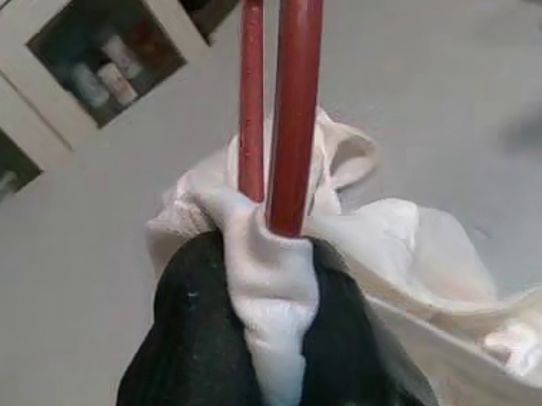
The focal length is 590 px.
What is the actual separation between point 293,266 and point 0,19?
0.945 m

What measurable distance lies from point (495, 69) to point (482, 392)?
0.288m

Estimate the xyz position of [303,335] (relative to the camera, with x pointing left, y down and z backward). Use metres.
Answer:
(-0.004, 0.015, -0.065)

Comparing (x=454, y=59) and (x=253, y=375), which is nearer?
(x=253, y=375)

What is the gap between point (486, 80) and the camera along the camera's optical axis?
1.425 feet

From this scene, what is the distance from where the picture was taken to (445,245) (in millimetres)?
284

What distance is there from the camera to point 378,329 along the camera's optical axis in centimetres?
6.5

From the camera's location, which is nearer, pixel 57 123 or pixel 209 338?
pixel 209 338

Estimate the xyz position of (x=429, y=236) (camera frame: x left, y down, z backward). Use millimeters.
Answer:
(-74, 16, -282)

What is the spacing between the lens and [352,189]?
0.417m

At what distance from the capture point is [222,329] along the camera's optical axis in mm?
62

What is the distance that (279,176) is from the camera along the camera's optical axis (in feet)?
0.219

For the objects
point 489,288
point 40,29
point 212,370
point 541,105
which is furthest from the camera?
point 40,29

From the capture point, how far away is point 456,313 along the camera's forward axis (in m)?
0.232

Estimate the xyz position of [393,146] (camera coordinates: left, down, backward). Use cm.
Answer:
(-8.7, -4.0, -42.9)

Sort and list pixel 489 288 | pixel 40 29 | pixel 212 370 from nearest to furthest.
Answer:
1. pixel 212 370
2. pixel 489 288
3. pixel 40 29

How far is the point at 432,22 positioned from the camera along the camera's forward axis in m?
0.528

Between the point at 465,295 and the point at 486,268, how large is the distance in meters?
0.058

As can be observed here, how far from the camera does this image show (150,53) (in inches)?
44.59

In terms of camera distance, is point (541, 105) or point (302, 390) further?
point (541, 105)

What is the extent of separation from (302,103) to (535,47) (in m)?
0.426

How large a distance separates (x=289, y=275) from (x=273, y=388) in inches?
0.49
